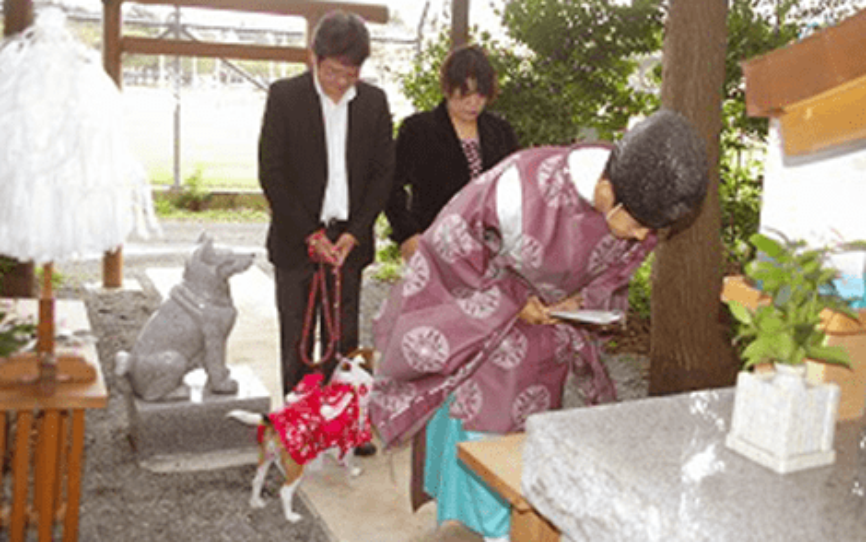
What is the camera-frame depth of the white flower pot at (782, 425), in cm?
180.7
